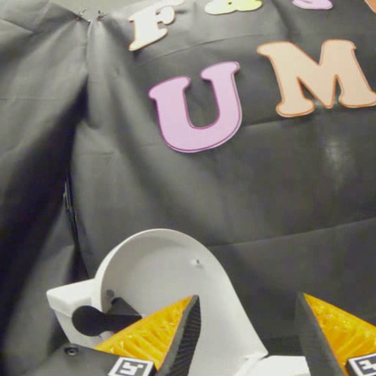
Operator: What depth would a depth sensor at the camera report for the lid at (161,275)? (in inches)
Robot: 16.2
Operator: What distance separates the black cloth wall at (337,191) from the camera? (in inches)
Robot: 23.4
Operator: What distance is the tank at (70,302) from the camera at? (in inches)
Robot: 11.0
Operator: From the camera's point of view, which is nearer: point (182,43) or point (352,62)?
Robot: point (352,62)
